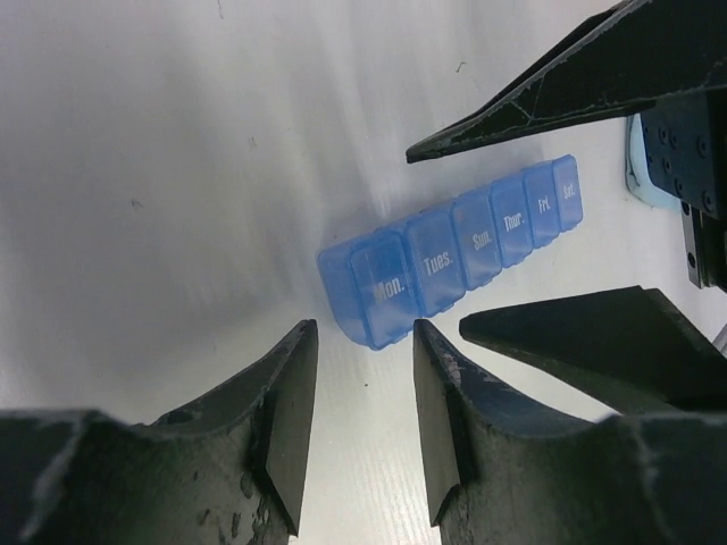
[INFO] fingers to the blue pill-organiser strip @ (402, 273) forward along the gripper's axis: 2.4 centimeters
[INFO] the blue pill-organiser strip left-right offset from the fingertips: 1.4 centimeters to the right
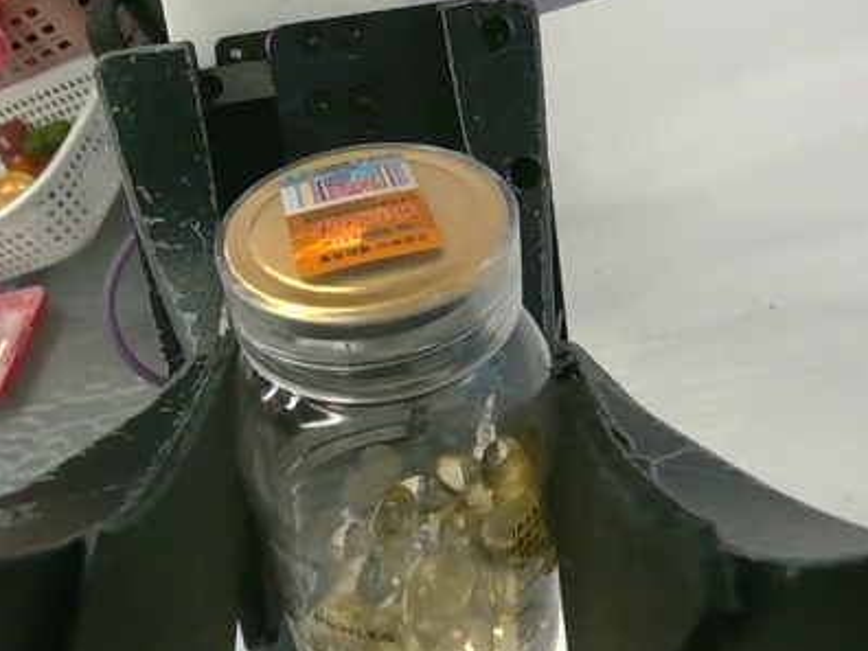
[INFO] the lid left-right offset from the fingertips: 0.5 centimeters to the left
